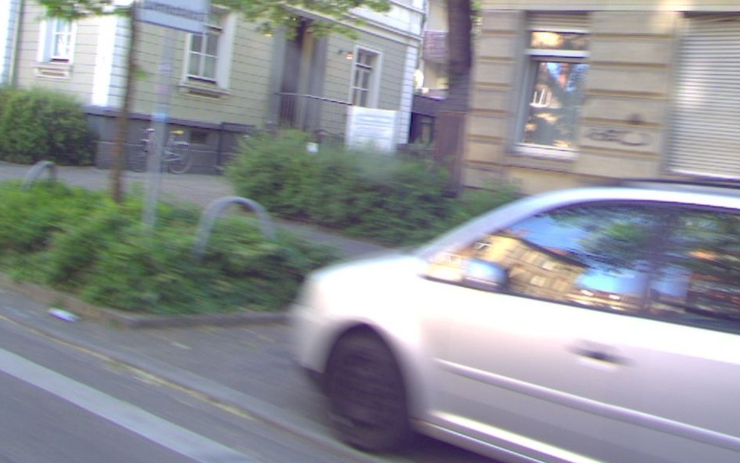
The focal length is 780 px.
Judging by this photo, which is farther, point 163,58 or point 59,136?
point 163,58

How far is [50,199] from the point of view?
8.66 m

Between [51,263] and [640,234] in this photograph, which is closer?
[640,234]

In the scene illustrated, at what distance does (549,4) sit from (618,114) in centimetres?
194

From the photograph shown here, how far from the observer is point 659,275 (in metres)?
3.31

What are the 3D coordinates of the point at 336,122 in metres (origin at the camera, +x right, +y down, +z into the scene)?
(-0.96, -3.11, 23.22)

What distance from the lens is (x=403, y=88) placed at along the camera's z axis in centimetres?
2553

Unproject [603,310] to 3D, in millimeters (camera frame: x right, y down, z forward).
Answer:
(1565, 507, 5092)

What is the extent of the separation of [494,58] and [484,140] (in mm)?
1202

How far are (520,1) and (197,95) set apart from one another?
10.3m

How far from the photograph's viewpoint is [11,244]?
25.1 ft

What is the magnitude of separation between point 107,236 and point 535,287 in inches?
171

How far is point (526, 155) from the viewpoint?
37.8 feet

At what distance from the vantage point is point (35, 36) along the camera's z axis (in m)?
19.2

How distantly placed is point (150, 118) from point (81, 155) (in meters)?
1.75

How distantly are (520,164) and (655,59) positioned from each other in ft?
8.04

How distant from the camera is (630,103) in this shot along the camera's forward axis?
33.4 feet

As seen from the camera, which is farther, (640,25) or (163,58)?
(163,58)

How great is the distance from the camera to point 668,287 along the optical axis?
3308 millimetres

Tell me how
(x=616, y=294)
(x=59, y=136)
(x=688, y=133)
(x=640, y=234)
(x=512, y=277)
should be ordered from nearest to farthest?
(x=640, y=234), (x=512, y=277), (x=616, y=294), (x=688, y=133), (x=59, y=136)

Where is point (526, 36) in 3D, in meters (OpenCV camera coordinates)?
(2.36, -2.81, 11.38)

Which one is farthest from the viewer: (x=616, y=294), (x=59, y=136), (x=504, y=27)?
(x=59, y=136)

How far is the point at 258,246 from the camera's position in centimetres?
708
